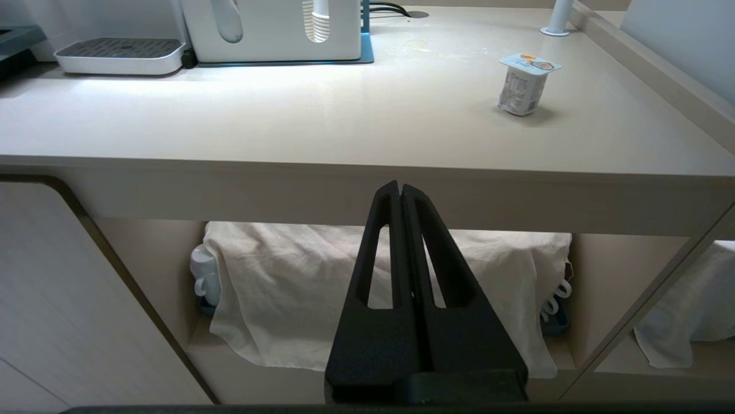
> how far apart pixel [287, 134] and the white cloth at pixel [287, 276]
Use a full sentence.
In the real scene, pixel [287, 134] and the white cloth at pixel [287, 276] are separated by 37.5 cm, point to point.
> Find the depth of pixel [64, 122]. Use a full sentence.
The depth of pixel [64, 122] is 48.5 cm.
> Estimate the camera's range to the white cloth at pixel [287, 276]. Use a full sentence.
The z-distance from the camera to the white cloth at pixel [287, 276] is 75.4 cm.
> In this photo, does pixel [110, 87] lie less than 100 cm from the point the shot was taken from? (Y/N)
Y.
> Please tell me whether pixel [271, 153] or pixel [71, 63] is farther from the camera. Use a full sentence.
From the camera's viewpoint, the farther of pixel [271, 153] and pixel [71, 63] is pixel [71, 63].
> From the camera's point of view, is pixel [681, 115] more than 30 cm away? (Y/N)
Y.
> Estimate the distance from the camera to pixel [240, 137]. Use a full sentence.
The range from the camera to pixel [240, 137] is 45.9 cm.
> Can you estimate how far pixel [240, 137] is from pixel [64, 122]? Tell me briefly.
Straight-line distance, pixel [64, 122] to pixel [240, 137]: 24.3 cm.
